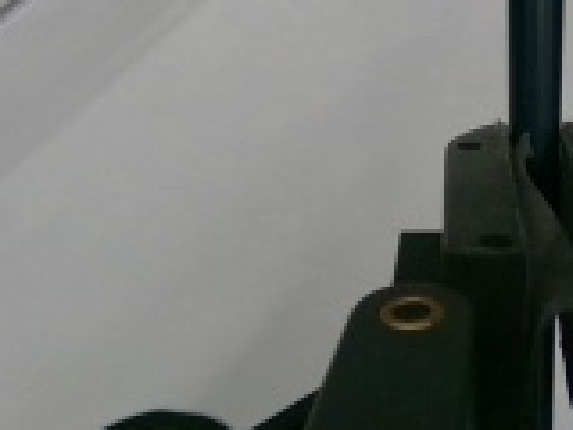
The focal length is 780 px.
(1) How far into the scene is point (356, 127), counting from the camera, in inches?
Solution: about 8.9 inches
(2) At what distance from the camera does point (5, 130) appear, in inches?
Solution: about 9.5 inches
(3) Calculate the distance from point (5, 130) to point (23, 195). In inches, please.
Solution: about 0.9 inches
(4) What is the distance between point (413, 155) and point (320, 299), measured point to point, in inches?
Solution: about 1.9 inches
